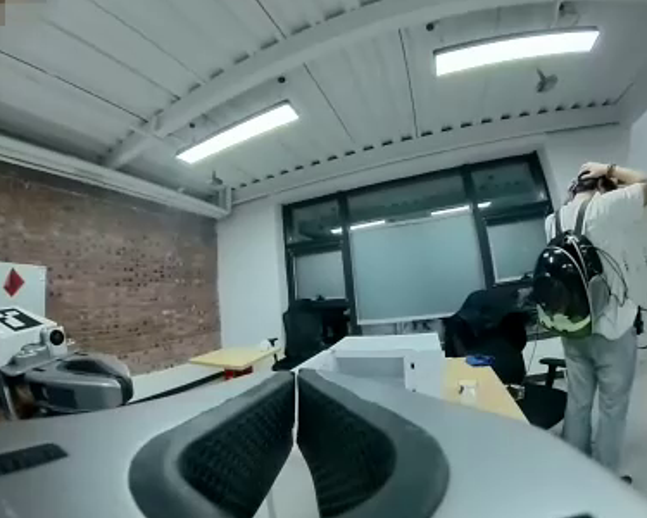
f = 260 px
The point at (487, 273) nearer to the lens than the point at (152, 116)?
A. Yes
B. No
B
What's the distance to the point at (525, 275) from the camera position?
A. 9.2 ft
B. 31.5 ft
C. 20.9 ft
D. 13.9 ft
A
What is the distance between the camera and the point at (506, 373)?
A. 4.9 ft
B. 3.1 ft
A
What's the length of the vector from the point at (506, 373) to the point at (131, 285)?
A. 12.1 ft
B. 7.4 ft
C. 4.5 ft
A
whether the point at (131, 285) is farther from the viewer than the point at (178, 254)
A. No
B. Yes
A
